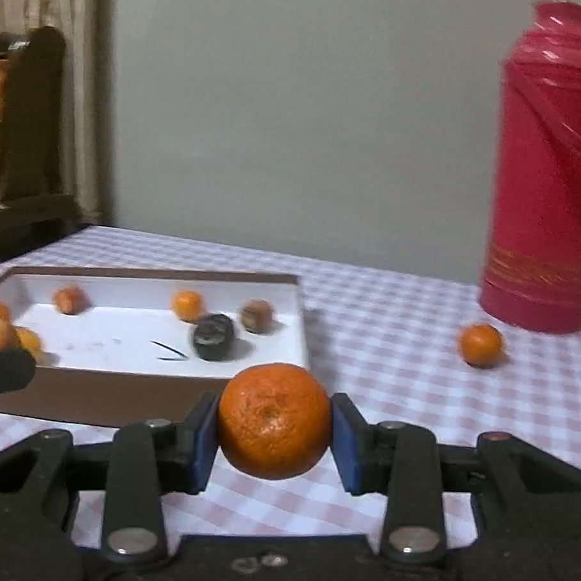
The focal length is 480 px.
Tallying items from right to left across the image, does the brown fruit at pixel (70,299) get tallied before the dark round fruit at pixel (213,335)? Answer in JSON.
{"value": "no"}
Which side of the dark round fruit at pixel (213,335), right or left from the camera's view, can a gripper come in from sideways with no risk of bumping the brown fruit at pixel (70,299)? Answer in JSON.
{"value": "right"}
